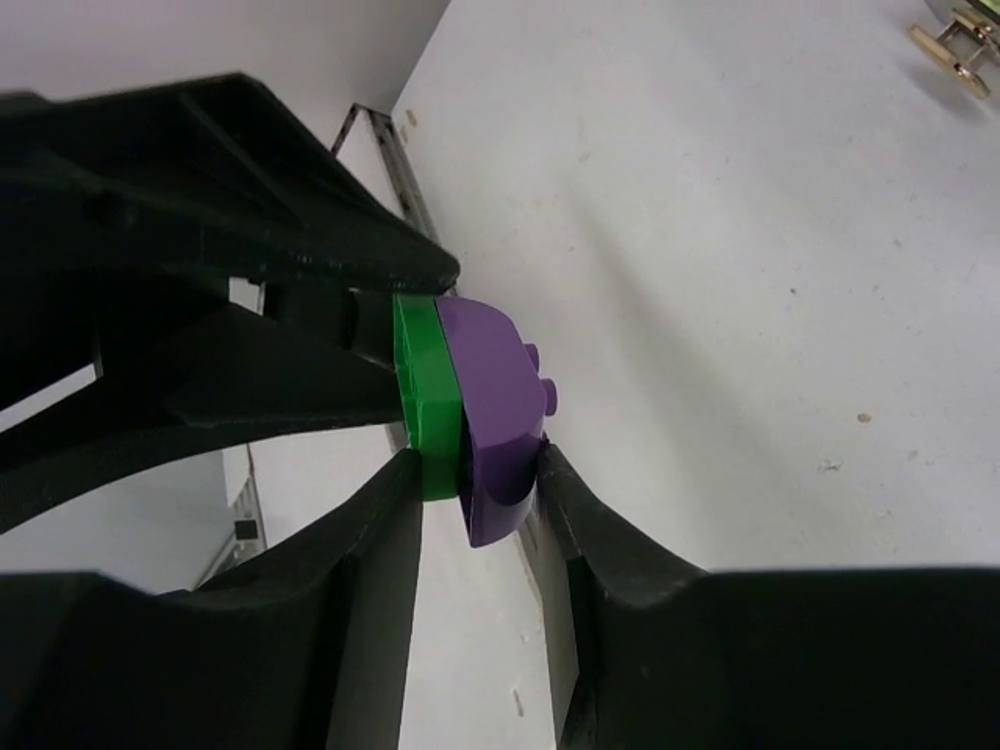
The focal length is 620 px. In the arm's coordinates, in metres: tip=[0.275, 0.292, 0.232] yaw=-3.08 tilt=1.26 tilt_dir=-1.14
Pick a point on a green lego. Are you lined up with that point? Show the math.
Green lego: at (428, 386)
Spot straight below the gripper: (481, 459)
Offset right in the image ≈ 0.002 m
Offset up in the image ≈ 0.015 m
Image right, in the arm's axes = (cos(yaw), sin(yaw)) = (cos(-3.08), sin(-3.08)) = (-0.998, -0.062)
Image up, in the arm's axes = (-sin(yaw), cos(yaw)) = (0.062, -0.998)
Move = offset right × image right + offset up × image up = 0.002 × (-0.998, -0.062) + 0.015 × (0.062, -0.998) = (-0.001, -0.015) m
Goal = tip + move = (0.275, 0.292) + (-0.001, -0.015) = (0.274, 0.277) m
Distance to move = √((-0.001)² + (-0.015)²) = 0.015 m
Lined up (within 0.02 m)? 0.015 < 0.02, so yes
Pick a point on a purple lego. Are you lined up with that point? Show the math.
Purple lego: at (508, 405)
Spot straight below the gripper: (481, 459)
Offset right in the image ≈ 0.016 m
Offset up in the image ≈ 0.010 m
Image right, in the arm's axes = (cos(yaw), sin(yaw)) = (cos(-3.08), sin(-3.08)) = (-0.998, -0.062)
Image up, in the arm's axes = (-sin(yaw), cos(yaw)) = (0.062, -0.998)
Move = offset right × image right + offset up × image up = 0.016 × (-0.998, -0.062) + 0.010 × (0.062, -0.998) = (-0.015, -0.011) m
Goal = tip + move = (0.275, 0.292) + (-0.015, -0.011) = (0.260, 0.281) m
Distance to move = √((-0.015)² + (-0.011)²) = 0.019 m
Lined up (within 0.02 m)? 0.019 < 0.02, so yes
